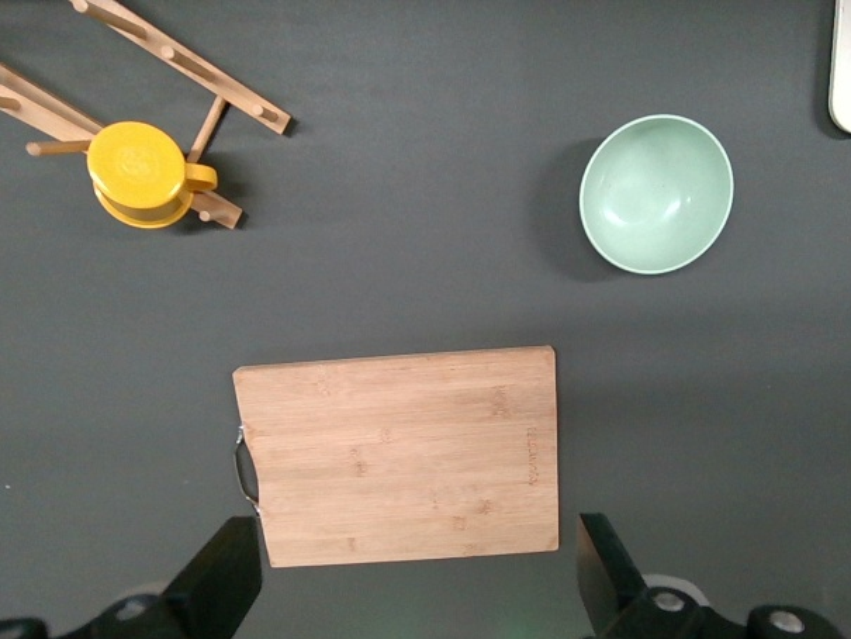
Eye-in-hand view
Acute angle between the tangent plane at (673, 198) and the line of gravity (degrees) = 71
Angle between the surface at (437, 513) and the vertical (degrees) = 90
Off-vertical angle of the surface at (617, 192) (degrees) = 84
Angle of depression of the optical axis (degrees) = 77
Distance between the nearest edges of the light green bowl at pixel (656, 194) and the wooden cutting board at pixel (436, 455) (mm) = 104
